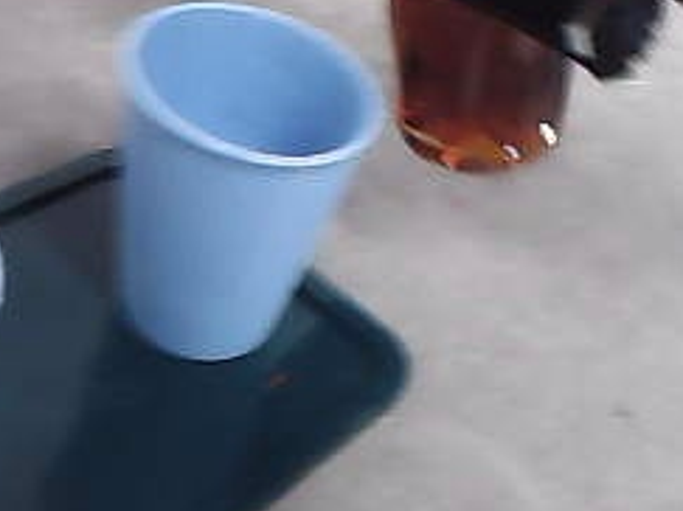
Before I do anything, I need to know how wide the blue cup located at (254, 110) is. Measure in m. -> Probably around 0.076 m.
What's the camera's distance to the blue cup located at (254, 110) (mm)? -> I'd say 479 mm.
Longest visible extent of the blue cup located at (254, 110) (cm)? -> About 12.8 cm.
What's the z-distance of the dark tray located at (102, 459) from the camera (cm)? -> It's about 43.5 cm away.
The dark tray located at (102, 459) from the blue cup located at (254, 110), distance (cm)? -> It's about 14.1 cm.
